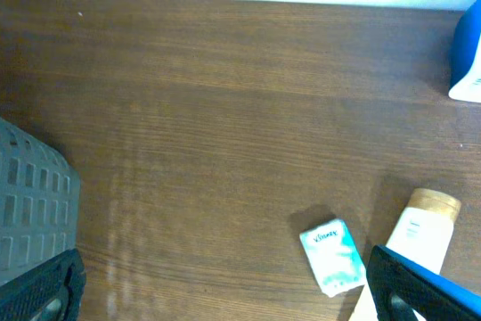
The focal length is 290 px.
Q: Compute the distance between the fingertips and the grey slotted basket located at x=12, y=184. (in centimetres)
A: 25.8
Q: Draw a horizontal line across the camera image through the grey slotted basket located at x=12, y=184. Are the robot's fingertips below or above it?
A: below
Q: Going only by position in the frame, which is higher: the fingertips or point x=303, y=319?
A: the fingertips
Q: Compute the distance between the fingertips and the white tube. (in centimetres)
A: 31.3
